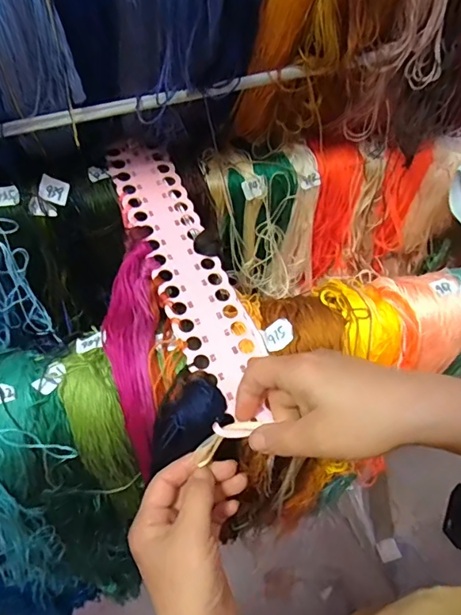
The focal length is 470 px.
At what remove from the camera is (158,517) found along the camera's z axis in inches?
12.60

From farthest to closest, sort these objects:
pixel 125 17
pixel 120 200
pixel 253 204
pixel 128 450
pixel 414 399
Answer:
pixel 253 204 → pixel 120 200 → pixel 128 450 → pixel 125 17 → pixel 414 399

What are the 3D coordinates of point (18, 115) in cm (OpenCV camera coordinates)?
(-15.7, -14.2, 34.8)

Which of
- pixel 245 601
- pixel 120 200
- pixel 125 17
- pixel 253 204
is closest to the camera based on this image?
pixel 125 17

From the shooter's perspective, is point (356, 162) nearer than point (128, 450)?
No

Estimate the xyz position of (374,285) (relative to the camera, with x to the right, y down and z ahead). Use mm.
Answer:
(126, -19, 411)

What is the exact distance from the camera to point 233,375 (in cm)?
34.3

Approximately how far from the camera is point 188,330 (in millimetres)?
358

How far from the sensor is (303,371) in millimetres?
282

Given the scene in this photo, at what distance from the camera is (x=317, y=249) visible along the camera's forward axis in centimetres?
52.2

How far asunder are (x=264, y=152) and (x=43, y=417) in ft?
0.979

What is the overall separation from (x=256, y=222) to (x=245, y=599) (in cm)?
100.4

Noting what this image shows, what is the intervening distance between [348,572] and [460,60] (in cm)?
118.7

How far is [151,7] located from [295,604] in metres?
1.285

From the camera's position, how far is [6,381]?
0.332 metres

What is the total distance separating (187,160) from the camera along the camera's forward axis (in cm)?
44.0

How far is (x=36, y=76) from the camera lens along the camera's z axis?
326mm

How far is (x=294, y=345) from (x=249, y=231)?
0.166 meters

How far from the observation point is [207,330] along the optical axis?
14.13 inches

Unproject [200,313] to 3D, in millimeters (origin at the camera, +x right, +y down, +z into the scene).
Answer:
(-24, 5, 364)

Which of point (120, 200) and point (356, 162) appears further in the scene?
point (356, 162)

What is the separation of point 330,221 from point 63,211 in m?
0.272

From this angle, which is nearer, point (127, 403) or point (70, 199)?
point (127, 403)
